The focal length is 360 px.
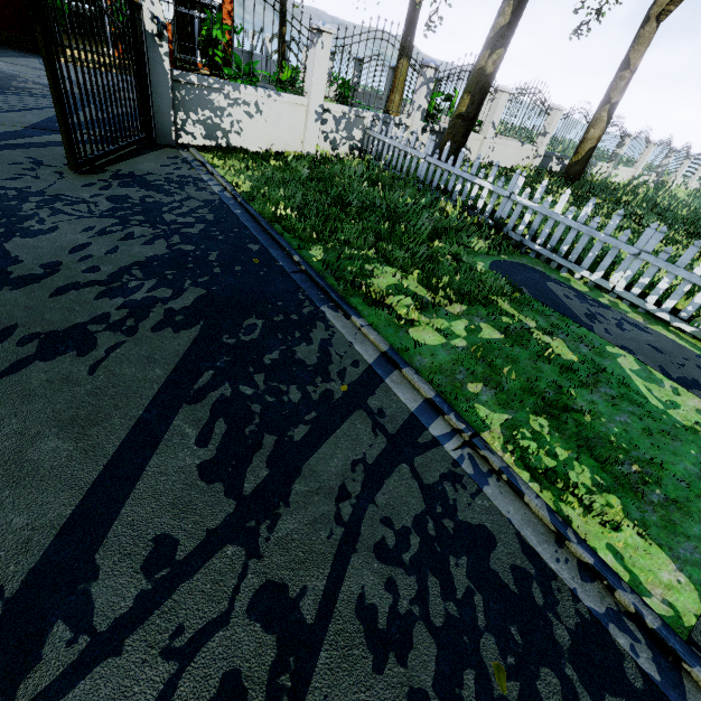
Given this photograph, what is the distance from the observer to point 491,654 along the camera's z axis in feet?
5.59

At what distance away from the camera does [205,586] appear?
1672 millimetres

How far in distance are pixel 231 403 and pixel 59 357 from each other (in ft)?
4.06

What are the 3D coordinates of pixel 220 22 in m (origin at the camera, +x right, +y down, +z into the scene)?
(-5.64, -14.17, 15.58)

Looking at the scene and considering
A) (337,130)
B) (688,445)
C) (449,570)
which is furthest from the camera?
(337,130)

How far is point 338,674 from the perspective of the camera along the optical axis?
60.2 inches

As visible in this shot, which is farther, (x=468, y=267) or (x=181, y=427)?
(x=468, y=267)

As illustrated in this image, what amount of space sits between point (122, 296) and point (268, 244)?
6.64ft

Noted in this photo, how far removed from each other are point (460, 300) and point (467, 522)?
2874 mm

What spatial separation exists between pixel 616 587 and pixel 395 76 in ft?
63.8

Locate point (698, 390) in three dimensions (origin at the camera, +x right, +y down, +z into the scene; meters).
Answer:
(3.80, 0.43, 3.89)

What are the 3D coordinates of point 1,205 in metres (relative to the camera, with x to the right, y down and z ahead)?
(-3.84, -1.60, 3.98)

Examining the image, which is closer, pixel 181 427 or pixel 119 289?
pixel 181 427

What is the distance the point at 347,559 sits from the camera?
1898 mm

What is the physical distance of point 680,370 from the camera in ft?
13.7

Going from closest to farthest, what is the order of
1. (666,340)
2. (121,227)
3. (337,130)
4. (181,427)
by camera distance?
(181,427) < (121,227) < (666,340) < (337,130)

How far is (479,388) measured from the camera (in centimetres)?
327

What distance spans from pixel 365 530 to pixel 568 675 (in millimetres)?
1148

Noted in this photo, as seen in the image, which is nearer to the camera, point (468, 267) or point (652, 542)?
point (652, 542)

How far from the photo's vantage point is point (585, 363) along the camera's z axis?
3890mm

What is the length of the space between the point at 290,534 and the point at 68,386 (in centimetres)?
175

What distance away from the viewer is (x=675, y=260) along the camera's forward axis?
7.09 metres

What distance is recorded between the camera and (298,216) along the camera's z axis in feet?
18.4
